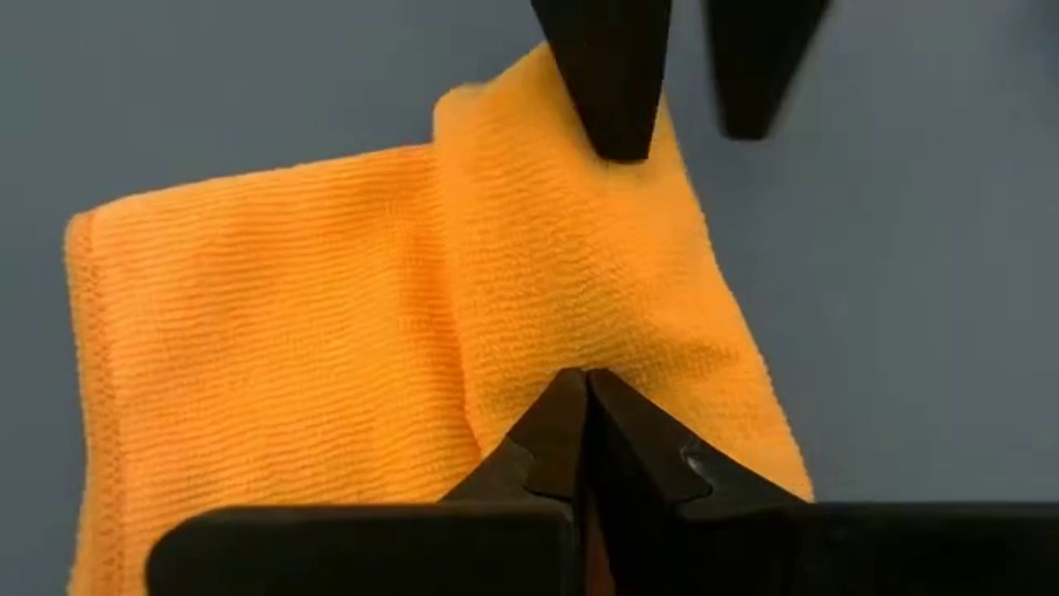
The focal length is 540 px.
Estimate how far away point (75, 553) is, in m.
0.103
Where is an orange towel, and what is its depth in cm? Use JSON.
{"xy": [336, 308], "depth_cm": 12.7}
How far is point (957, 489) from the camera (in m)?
0.129
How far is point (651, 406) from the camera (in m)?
0.086
